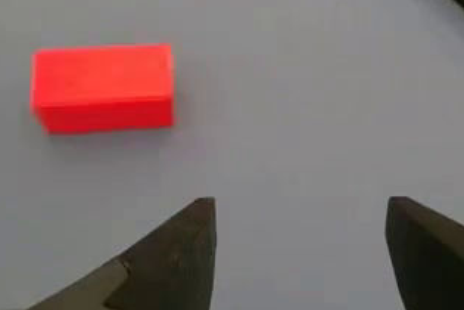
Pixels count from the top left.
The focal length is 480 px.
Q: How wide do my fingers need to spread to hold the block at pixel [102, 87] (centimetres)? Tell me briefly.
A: A grasp on the block at pixel [102, 87] requires a jaw opening of about 3.9 cm.
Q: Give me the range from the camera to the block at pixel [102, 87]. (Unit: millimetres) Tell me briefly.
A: The block at pixel [102, 87] has a depth from the camera of 210 mm.
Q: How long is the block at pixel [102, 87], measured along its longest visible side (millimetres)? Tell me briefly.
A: The length of the block at pixel [102, 87] is about 60 mm.
